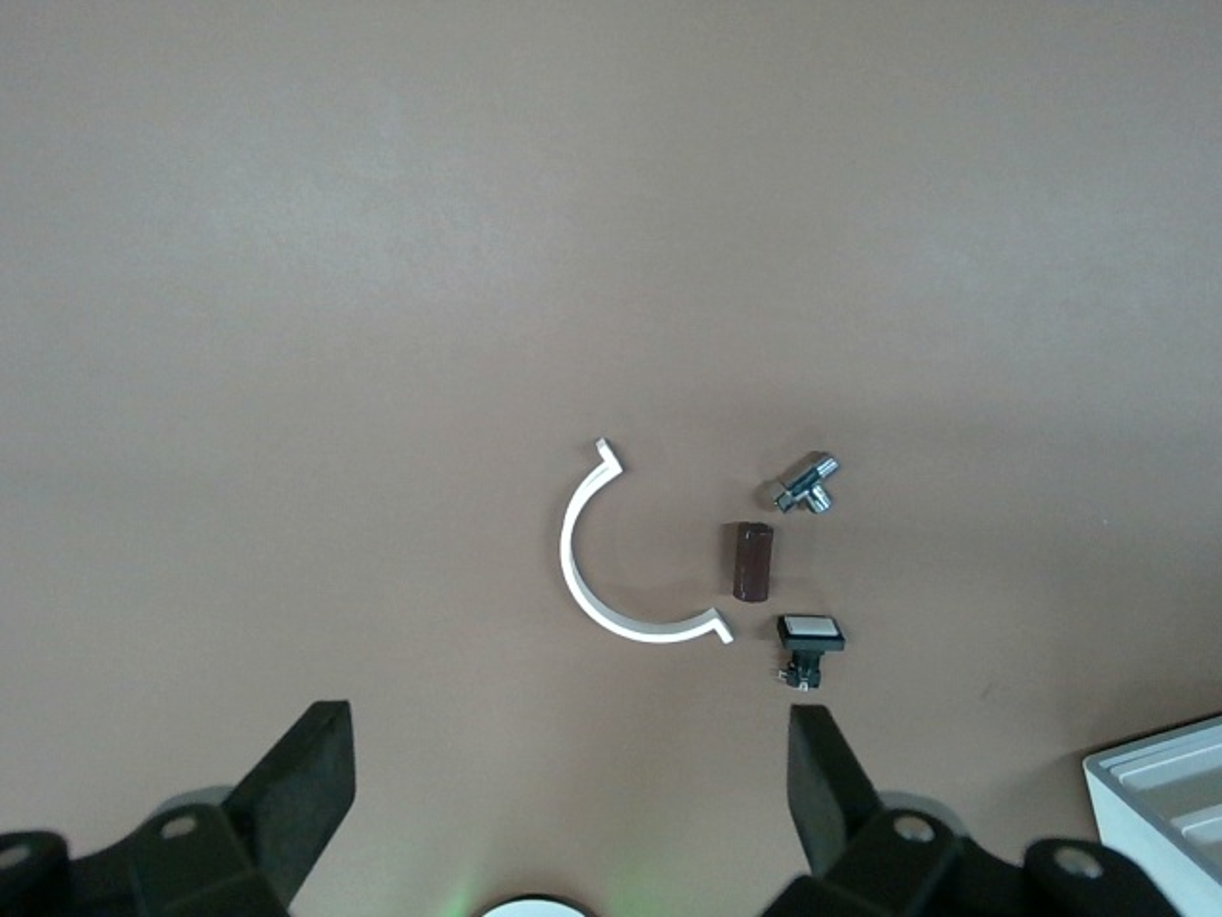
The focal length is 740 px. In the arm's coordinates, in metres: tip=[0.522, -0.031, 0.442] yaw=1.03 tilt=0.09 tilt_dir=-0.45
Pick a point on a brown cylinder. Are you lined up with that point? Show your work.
Brown cylinder: pixel (753, 545)
Going straight down, the gripper lands at: (599, 449)
Offset right in the image ≈ 0.122 m
Offset up in the image ≈ -0.079 m
Image right, in the arm's axes = (cos(yaw), sin(yaw)) = (cos(1.03), sin(1.03)) = (0.515, 0.857)
Image up, in the arm's axes = (-sin(yaw), cos(yaw)) = (-0.857, 0.515)
Move = offset right * image right + offset up * image up = 0.122 * (0.515, 0.857) + (-0.079) * (-0.857, 0.515) = (0.131, 0.064) m
New position = tip + move = (0.522, -0.031) + (0.131, 0.064) = (0.653, 0.033) m
Length of the move = sqrt(0.131^2 + 0.064^2) = 0.146 m
Lined up (within 0.02 m)? 0.146 >= 0.02, so no
